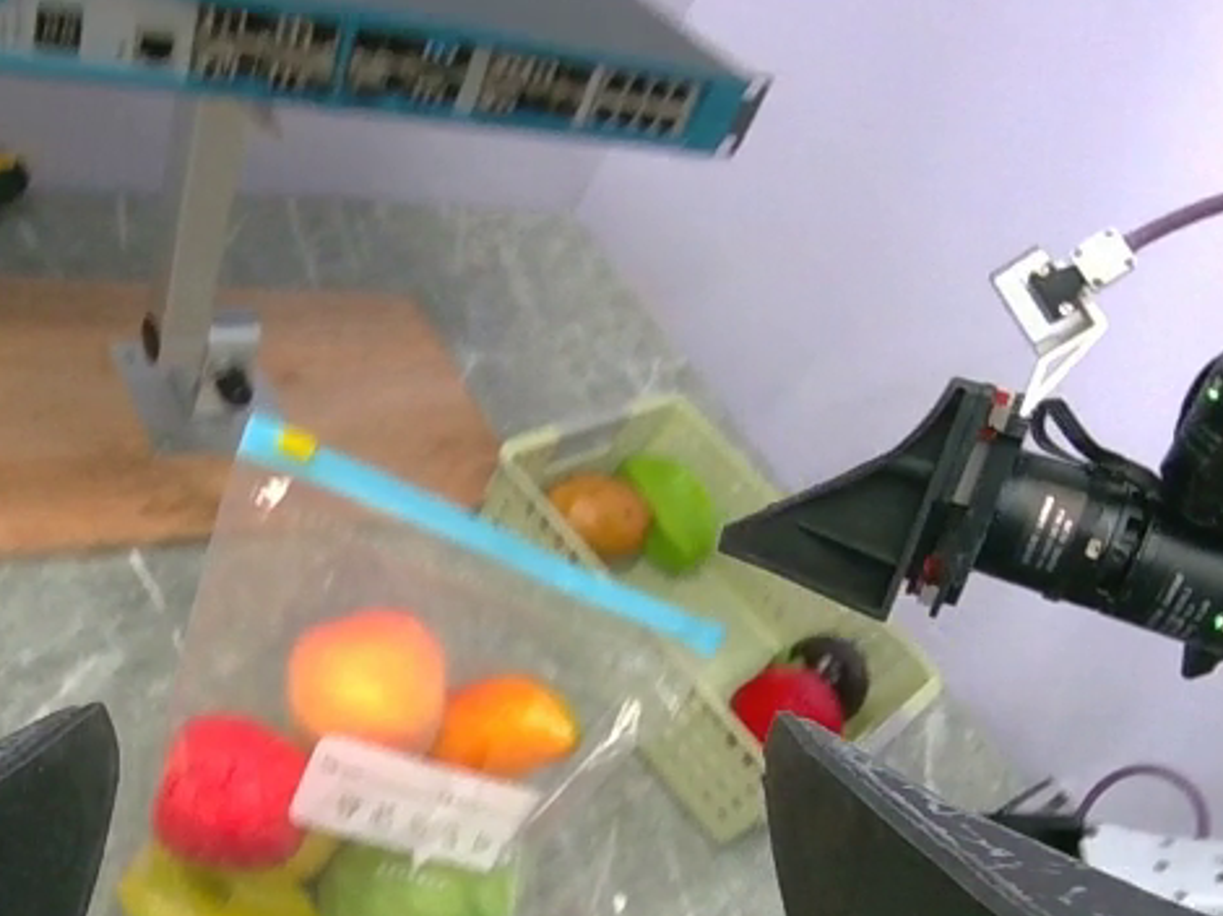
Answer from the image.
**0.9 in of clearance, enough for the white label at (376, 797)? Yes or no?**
no

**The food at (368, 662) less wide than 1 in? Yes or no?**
no

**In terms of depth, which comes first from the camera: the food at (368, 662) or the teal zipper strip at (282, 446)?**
It looks like the teal zipper strip is nearer.

